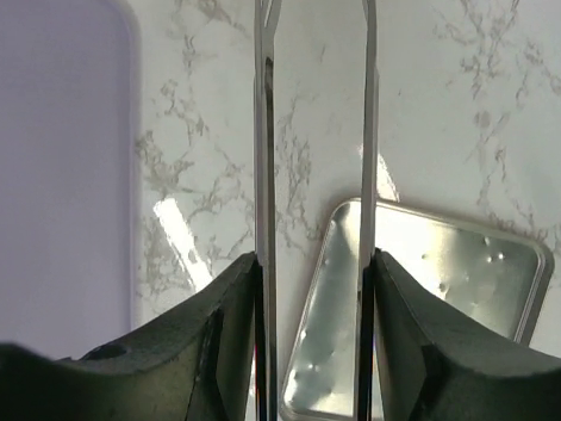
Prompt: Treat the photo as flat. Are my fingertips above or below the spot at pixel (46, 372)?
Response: The fingertips appear above the spot at pixel (46, 372) in the photo.

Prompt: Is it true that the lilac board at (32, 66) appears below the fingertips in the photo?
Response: No.

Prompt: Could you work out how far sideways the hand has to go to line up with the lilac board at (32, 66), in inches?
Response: That's 7.2 in left.

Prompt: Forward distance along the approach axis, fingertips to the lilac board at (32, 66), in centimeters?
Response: 18.0 cm in the pointing direction.

